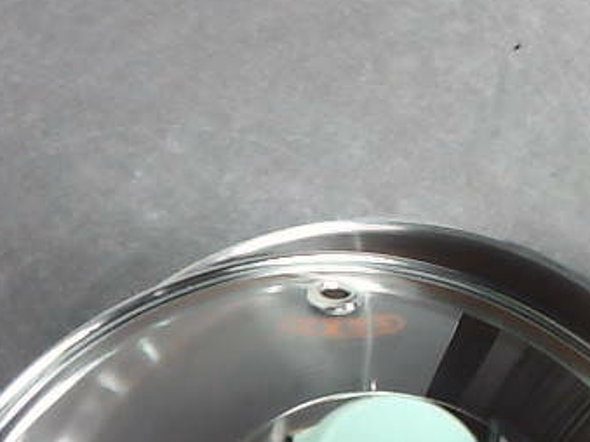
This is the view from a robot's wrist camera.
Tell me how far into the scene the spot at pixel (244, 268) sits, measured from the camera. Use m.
~0.178 m
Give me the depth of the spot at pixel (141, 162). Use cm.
~39.0 cm
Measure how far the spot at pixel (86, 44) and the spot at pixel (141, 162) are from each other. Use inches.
~3.5 in
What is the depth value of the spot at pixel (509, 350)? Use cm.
~17.1 cm
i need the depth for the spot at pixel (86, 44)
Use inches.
~17.2 in
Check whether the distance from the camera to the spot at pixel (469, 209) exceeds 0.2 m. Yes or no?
yes
